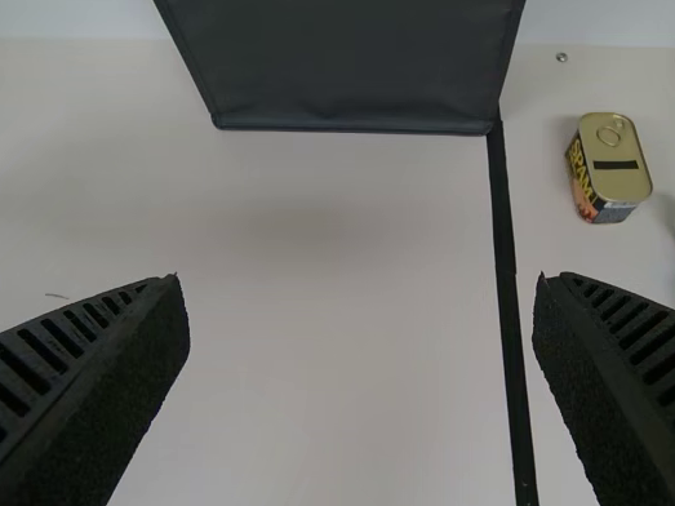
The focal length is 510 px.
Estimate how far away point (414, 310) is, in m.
0.457
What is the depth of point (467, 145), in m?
0.536
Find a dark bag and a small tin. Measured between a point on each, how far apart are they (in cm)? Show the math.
Dark bag: at (297, 38), depth: about 43.8 cm
Small tin: at (604, 156), depth: about 47.3 cm
Gap in the image plane: about 29.7 cm
Depth gap = 47.3 - 43.8 = 3.5 cm
Straight-line distance = sqrt(gap in the image plane^2 + depth gap^2) = sqrt(29.7^2 + 3.5^2) = 29.9 cm
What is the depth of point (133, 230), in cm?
48.8
